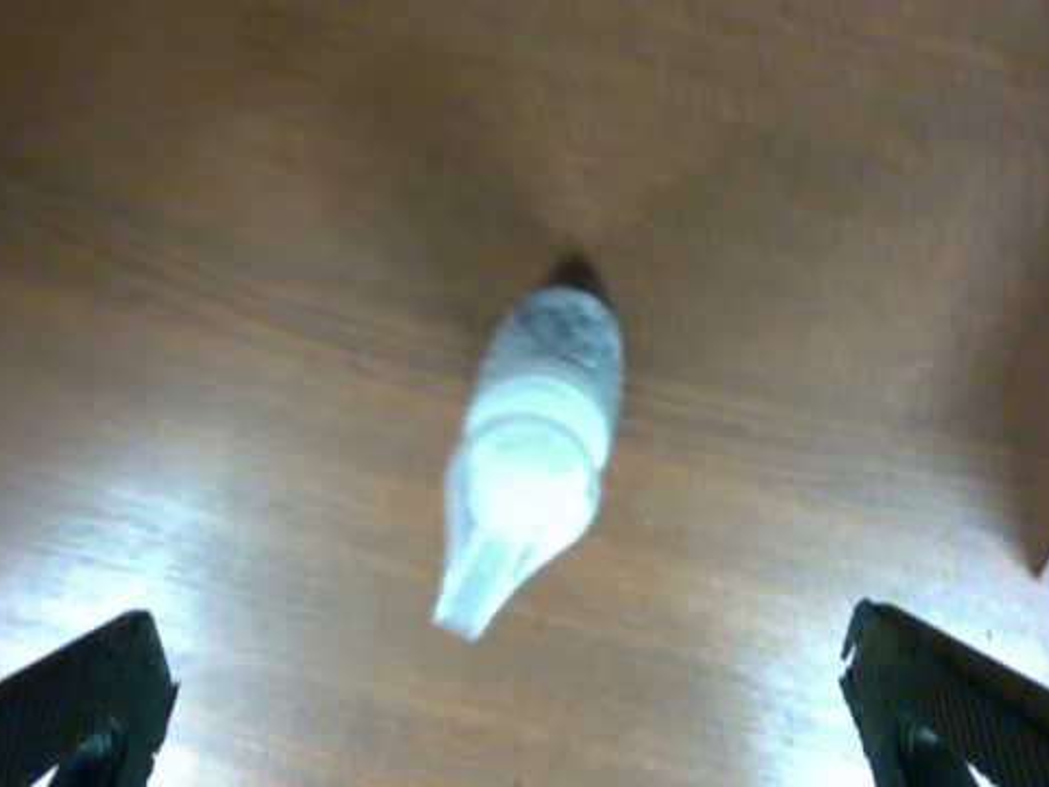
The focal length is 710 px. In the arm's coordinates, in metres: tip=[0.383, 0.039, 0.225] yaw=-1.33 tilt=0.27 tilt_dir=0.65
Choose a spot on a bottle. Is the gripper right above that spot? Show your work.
Bottle: at (529, 455)
Spot straight below the gripper: (546, 472)
Gap right in the image: about -0.004 m
Gap up in the image: about 0.003 m
Image right, in the arm's axes = (cos(yaw), sin(yaw)) = (cos(-1.33), sin(-1.33)) = (0.238, -0.971)
Image up, in the arm's axes = (-sin(yaw), cos(yaw)) = (0.971, 0.238)
Move = gap right * image right + gap up * image up = -0.004 * (0.238, -0.971) + 0.003 * (0.971, 0.238) = (0.002, 0.005) m
Target = tip + move = (0.383, 0.039) + (0.002, 0.005) = (0.385, 0.044) m
Length of the move = sqrt(0.002^2 + 0.005^2) = 0.005 m
Lined up (within 0.02 m)? 0.005 < 0.02, so yes
